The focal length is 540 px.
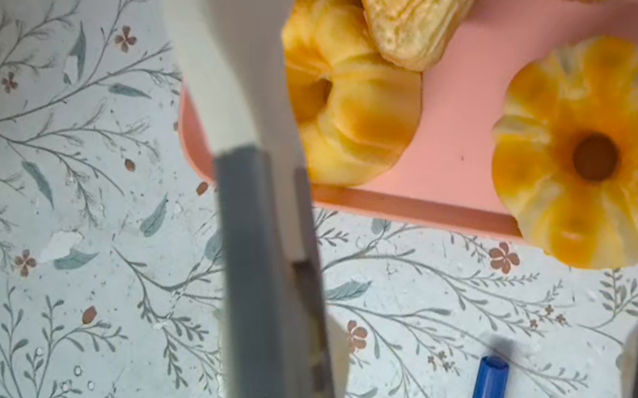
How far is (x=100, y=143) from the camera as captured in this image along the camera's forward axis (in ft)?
1.206

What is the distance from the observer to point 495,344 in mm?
260

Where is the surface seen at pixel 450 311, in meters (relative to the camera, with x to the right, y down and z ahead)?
(0.066, 0.052, 0.270)

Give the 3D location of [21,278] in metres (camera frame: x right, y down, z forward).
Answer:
(-0.167, 0.040, 0.400)

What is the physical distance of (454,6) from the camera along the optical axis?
20.6 centimetres

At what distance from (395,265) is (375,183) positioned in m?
0.040

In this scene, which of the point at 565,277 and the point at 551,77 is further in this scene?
the point at 565,277

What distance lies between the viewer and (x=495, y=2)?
0.805 feet

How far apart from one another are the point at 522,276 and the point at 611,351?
0.052m

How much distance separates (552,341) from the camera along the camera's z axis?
246 mm

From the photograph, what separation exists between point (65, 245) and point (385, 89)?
23.3 centimetres

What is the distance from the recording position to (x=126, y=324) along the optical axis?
1.194ft

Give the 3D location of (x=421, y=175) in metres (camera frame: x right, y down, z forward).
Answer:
(0.052, -0.011, 0.270)

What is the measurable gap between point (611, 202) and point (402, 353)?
0.460 ft

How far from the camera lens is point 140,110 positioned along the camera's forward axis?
353 millimetres

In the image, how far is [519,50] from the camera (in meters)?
0.241

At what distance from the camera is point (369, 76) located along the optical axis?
9.20 inches

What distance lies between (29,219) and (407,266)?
0.240 metres

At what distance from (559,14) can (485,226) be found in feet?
0.334
